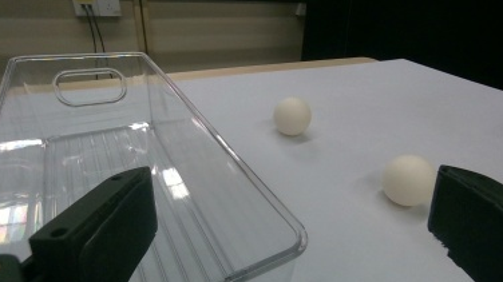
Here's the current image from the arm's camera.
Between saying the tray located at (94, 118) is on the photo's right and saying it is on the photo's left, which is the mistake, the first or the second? the first
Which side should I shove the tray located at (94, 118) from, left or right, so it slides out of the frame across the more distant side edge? left
